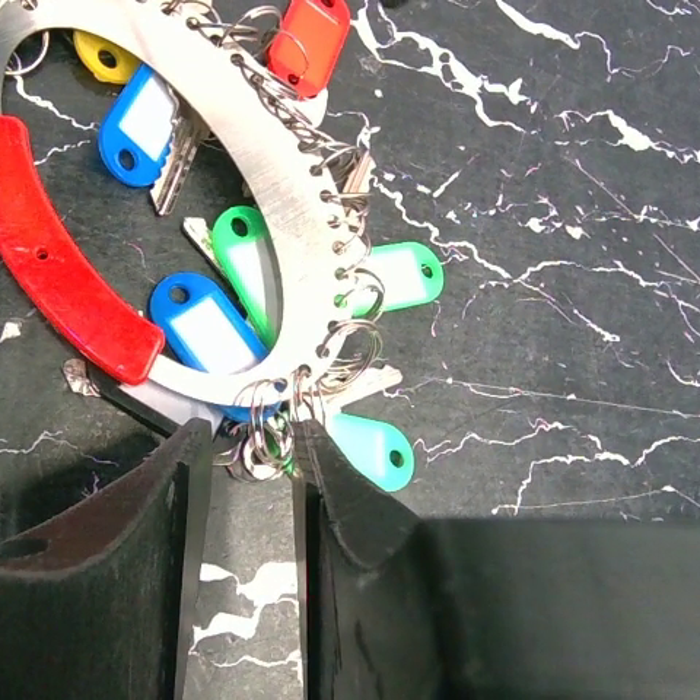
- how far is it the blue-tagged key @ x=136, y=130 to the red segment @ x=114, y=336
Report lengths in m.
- 0.060 metres
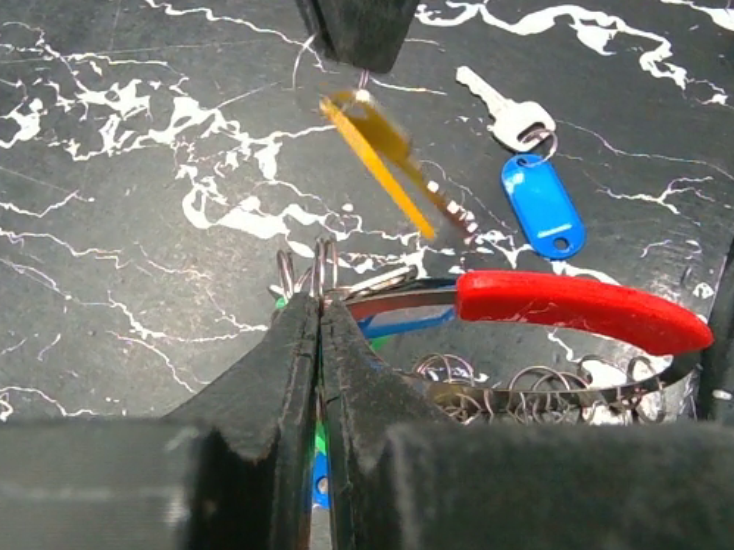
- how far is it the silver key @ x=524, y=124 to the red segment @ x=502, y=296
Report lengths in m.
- 0.156 metres
